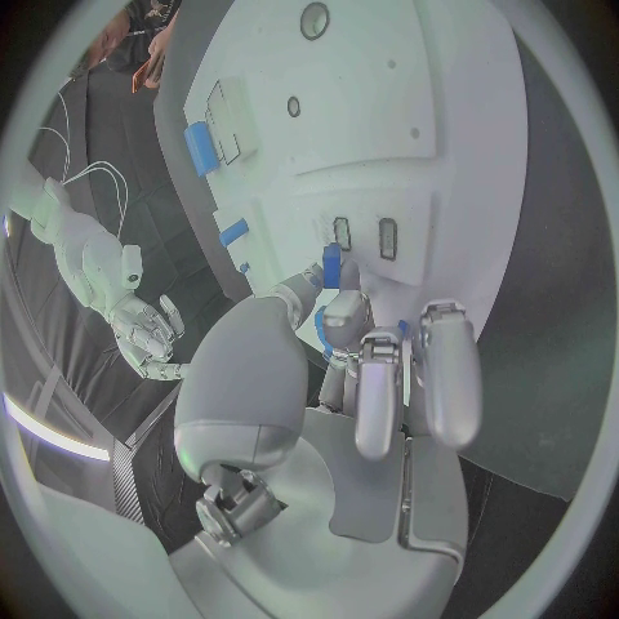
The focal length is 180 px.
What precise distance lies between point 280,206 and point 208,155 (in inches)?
5.39

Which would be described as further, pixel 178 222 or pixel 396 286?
pixel 178 222

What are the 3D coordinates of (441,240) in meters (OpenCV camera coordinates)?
(0.078, -0.034, 0.087)

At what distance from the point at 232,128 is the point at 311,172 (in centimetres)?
8.9

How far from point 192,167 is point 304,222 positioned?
324mm

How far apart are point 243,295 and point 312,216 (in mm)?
392

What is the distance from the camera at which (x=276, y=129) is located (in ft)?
0.37

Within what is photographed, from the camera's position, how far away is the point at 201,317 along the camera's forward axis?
117.7 cm

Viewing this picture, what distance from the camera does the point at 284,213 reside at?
0.17m

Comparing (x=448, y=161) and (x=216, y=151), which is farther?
(x=216, y=151)

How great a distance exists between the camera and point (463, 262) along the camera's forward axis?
8.2cm

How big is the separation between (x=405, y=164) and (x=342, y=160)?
0.128 ft

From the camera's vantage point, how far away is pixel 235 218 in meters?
0.23

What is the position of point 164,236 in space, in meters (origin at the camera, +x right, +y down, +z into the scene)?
(-0.847, -0.336, 0.757)

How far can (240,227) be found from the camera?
0.673 feet

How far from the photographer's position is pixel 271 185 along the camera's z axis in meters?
0.16

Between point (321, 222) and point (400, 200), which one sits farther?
point (321, 222)

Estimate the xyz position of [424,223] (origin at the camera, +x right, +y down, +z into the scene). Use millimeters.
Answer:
(64, -40, 84)

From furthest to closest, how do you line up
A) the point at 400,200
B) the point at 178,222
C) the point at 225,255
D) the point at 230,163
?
the point at 178,222 → the point at 225,255 → the point at 230,163 → the point at 400,200

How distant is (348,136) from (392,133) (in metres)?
0.03

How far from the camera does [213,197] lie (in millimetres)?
278

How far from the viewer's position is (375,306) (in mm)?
157

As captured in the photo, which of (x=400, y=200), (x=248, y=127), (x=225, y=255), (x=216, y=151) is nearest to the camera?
(x=400, y=200)
